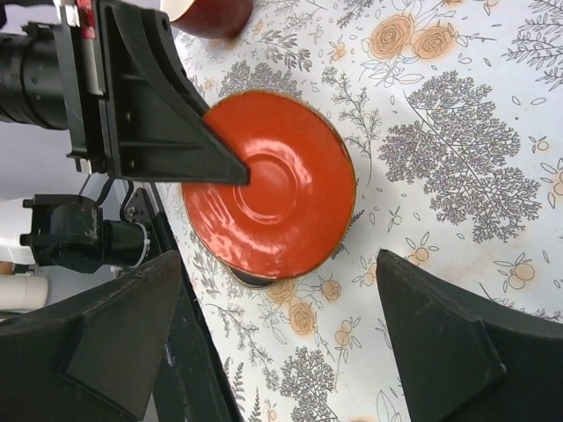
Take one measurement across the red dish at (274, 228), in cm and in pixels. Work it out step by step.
Real size ≈ 11.4 cm
Opposite edges: (244, 272), (297, 102)
Apparent size = √((297 - 244)² + (272 - 102)²) = 178 px
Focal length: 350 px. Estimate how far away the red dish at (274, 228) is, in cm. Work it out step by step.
Distance from the camera = focal length × real size / apparent size = 350 × 11.4 / 178 = 22.4 cm
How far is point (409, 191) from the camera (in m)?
0.26
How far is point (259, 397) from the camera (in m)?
0.32
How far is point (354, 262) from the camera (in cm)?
27.8
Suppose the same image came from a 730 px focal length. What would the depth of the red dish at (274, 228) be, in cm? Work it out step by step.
Distance from the camera = focal length × real size / apparent size = 730 × 11.4 / 178 = 46.8 cm
